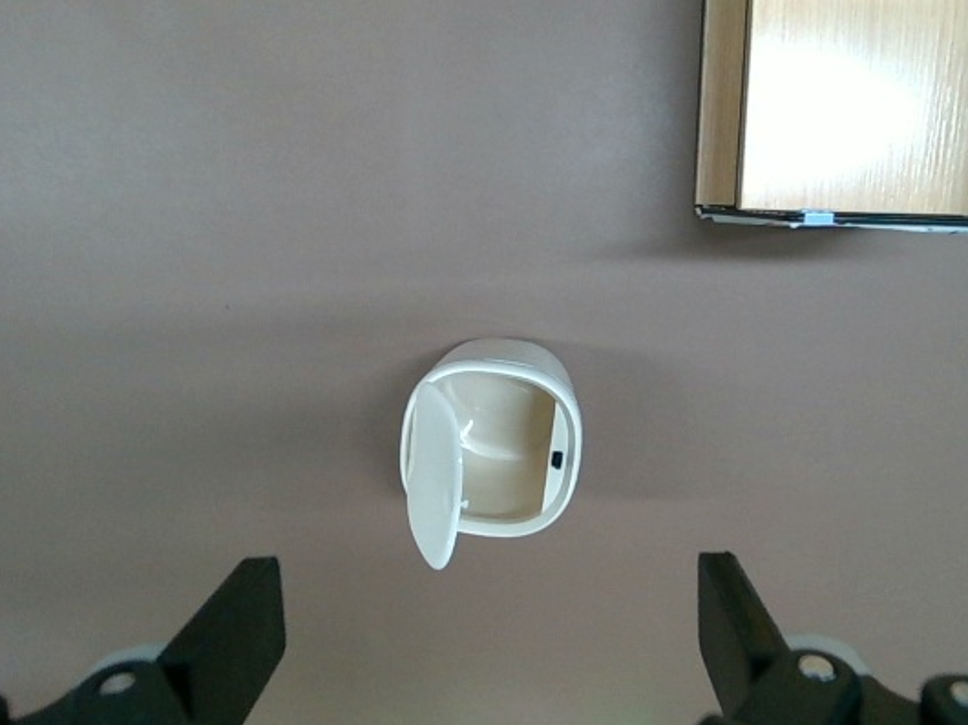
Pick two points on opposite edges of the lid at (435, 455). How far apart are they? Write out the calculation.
Physical size ≈ 12.0 cm
Endpoints: (430, 564), (439, 389)
Apparent size = √((439 − 430)² + (564 − 389)²) = 175 px
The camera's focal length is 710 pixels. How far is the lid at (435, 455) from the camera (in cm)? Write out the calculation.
Distance from the camera = focal length × physical size / apparent size = 710 × 12.0 / 175 = 48.7 cm
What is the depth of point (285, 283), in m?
0.64
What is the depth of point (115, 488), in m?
0.67
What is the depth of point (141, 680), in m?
0.10
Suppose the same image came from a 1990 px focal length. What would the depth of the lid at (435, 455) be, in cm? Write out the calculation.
Distance from the camera = focal length × physical size / apparent size = 1990 × 12.0 / 175 = 136.5 cm
